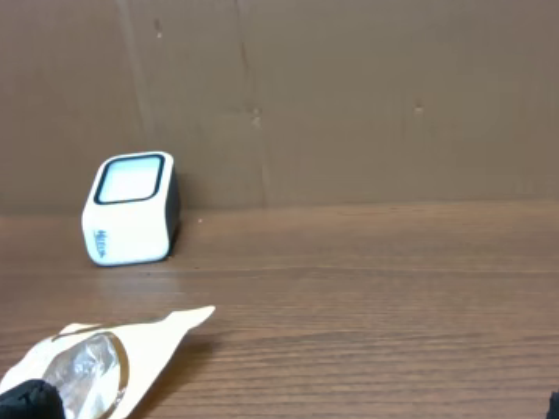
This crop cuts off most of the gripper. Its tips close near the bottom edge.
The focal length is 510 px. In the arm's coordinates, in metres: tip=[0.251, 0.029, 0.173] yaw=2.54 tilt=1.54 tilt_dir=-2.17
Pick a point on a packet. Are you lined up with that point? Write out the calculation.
Packet: at (102, 361)
Going straight down, the gripper lands: below the image
Gap right in the image ~ -0.153 m
Gap up in the image ~ 0.192 m
Image right, in the arm's axes = (cos(yaw), sin(yaw)) = (cos(2.54), sin(2.54)) = (-0.824, 0.566)
Image up, in the arm's axes = (-sin(yaw), cos(yaw)) = (-0.566, -0.824)
Move = gap right * image right + gap up * image up = -0.153 * (-0.824, 0.566) + 0.192 * (-0.566, -0.824) = (0.017, -0.245) m
New position = tip + move = (0.251, 0.029) + (0.017, -0.245) = (0.268, -0.216) m
Distance to move = sqrt(0.017**2 + (-0.245)**2) = 0.246 m
Lined up (within 0.02 m)? 0.246 >= 0.02, so no
